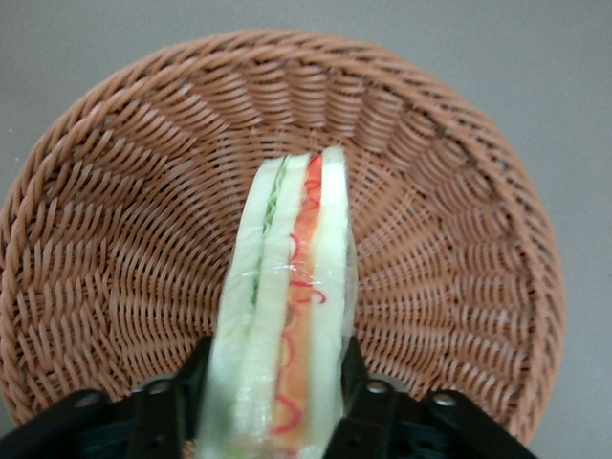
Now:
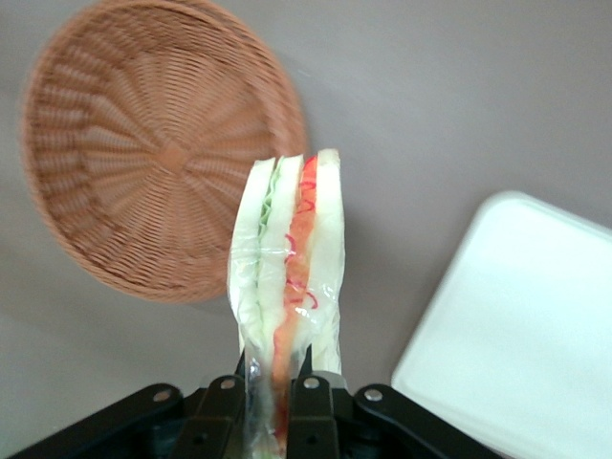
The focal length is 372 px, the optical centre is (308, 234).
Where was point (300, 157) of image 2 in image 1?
moved
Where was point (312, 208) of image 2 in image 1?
moved
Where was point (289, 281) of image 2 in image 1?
moved
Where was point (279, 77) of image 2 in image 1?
[556, 290]
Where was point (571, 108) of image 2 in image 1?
out of view
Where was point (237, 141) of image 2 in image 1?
[394, 318]
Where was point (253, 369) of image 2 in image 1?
on the gripper
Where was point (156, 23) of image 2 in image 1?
[358, 104]
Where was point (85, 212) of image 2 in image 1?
[81, 349]
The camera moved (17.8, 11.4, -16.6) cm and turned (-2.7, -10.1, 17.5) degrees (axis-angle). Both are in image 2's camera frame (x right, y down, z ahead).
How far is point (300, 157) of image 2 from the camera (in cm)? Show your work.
In image 1: it moved, so can't triangulate
Estimated depth ≈ 17.8 cm
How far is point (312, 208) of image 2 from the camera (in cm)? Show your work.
In image 1: it moved, so can't triangulate
Estimated depth ≈ 15.9 cm
